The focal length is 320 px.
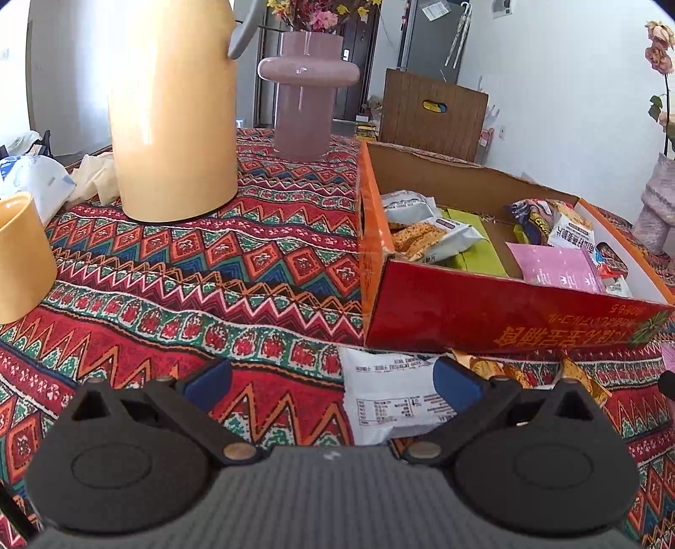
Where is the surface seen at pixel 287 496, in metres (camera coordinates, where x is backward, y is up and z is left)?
(-0.046, -0.038, 0.008)

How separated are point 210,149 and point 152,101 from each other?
0.08 meters

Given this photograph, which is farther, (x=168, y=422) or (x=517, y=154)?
(x=517, y=154)

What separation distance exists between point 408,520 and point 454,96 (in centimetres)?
125.2

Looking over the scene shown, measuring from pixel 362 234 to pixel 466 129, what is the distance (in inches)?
41.03

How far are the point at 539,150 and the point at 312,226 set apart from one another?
1.50 m

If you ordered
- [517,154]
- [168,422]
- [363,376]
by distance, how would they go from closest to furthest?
[168,422] → [363,376] → [517,154]

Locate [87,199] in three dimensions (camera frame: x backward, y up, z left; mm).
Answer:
(-298, 103, 309)

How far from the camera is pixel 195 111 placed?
229 millimetres

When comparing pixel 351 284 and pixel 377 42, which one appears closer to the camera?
pixel 351 284

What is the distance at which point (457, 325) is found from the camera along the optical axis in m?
0.17

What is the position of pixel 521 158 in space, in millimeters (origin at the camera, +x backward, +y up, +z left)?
(-1384, 663, -1011)

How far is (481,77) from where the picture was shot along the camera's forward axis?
1841mm

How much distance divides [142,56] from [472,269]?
31.3 cm

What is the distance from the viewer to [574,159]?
0.95 metres

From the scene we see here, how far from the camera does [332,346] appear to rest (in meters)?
0.19

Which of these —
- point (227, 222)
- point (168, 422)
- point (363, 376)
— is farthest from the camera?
point (227, 222)

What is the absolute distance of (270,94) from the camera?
323.5 centimetres

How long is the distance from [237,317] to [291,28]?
40.1 cm

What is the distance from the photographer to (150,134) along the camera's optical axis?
0.22m

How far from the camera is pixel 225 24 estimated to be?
0.645ft

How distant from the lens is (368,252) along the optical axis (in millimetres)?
202

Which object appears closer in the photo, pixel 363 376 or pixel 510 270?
pixel 363 376
